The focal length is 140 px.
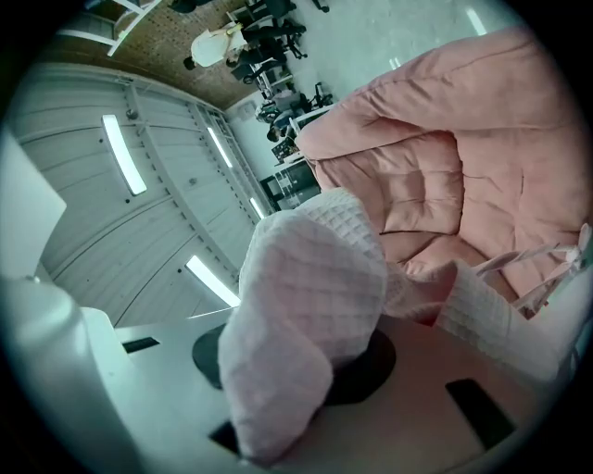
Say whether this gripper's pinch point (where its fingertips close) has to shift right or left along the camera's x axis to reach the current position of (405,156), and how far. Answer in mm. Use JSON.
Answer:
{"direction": "right", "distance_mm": 343}

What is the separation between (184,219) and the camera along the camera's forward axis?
1936 mm

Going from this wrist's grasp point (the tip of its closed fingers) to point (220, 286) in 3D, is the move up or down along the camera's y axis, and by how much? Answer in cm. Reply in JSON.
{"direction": "down", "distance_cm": 65.8}

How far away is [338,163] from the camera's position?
47.5cm

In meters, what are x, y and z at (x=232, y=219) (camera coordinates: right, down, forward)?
(-1.564, -0.366, 3.194)

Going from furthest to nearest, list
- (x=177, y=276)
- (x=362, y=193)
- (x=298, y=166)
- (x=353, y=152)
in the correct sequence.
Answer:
(x=298, y=166) > (x=177, y=276) > (x=362, y=193) > (x=353, y=152)

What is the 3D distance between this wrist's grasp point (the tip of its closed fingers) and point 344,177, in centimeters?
49.6

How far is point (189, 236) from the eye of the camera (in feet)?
6.37

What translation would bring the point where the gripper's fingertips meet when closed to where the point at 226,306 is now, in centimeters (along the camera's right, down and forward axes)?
(-120.3, 118.5, 200.2)

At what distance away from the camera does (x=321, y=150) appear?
44.7cm

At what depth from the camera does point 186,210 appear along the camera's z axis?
74.74 inches

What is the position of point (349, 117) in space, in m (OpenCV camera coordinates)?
(0.135, -0.301, 0.283)

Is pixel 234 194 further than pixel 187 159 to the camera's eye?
Yes

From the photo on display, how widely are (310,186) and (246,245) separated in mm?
3031

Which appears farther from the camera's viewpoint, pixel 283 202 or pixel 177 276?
pixel 283 202

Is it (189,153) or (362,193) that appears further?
(189,153)

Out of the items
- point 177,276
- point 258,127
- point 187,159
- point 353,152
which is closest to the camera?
point 353,152

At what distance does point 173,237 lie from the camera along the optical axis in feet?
5.43

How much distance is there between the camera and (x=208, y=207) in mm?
2574

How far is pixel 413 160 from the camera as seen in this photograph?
1.083ft

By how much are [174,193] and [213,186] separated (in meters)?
1.25

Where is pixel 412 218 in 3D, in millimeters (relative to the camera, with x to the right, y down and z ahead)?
(427, -63, 429)

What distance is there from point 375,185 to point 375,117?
0.816 ft

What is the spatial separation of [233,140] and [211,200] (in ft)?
7.69

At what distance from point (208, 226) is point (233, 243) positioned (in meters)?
0.70

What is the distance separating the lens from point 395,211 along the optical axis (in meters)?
0.47

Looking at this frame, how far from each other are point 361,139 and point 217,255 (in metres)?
2.65
